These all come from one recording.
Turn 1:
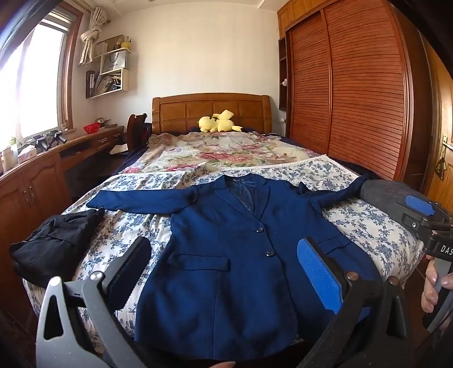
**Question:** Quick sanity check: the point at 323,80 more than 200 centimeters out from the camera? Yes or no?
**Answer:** No

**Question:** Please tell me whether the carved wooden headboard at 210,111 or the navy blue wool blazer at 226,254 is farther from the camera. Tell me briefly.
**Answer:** I'd go with the carved wooden headboard.

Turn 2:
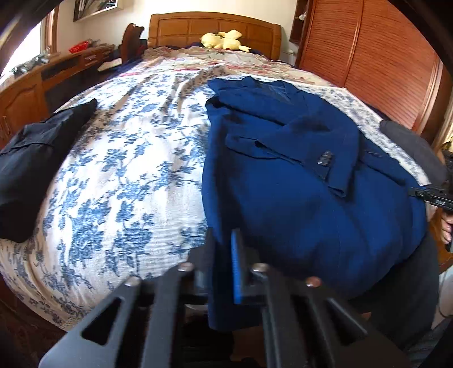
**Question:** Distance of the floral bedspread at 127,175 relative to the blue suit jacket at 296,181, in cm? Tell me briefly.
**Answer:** It's about 18.0 centimeters.

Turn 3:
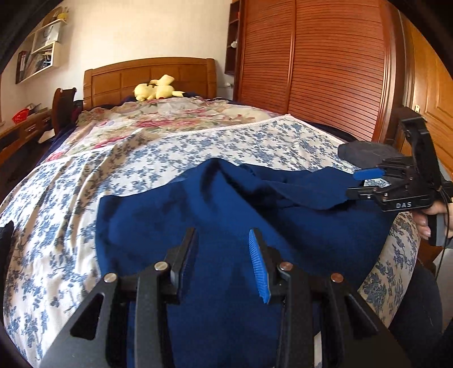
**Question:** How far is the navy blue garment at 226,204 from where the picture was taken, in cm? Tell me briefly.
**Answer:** I'd say 24.5 centimeters.

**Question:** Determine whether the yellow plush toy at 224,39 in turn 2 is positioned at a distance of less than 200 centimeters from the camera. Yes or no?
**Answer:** Yes

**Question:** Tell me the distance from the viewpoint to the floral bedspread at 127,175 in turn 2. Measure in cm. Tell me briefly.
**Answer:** It's about 16.5 centimeters away.

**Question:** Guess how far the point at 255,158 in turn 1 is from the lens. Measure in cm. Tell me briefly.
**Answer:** 111.1 centimeters or so.

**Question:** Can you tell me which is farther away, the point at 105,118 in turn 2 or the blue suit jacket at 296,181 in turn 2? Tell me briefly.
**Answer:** Farther: the point at 105,118 in turn 2

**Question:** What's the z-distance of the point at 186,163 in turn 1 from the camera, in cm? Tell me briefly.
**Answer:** I'd estimate 104.7 centimeters.

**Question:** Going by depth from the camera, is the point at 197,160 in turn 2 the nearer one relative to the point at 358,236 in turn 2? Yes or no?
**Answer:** No

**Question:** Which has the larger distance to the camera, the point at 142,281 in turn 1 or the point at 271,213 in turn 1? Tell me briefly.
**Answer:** the point at 271,213 in turn 1

